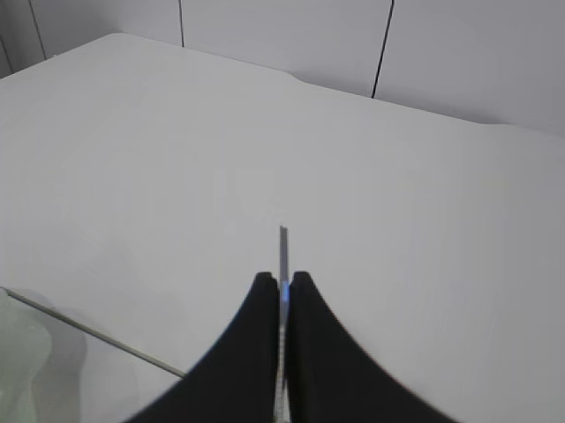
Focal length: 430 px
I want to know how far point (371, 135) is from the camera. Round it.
Roughly 67cm.
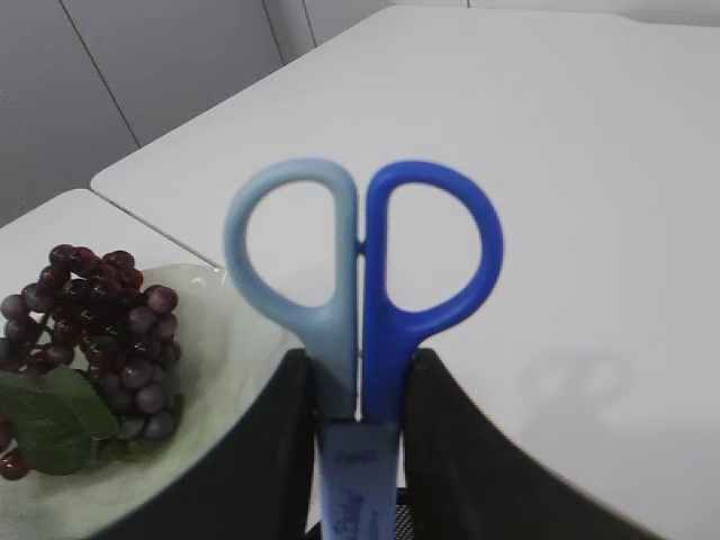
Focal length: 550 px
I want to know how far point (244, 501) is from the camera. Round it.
Roughly 7cm.
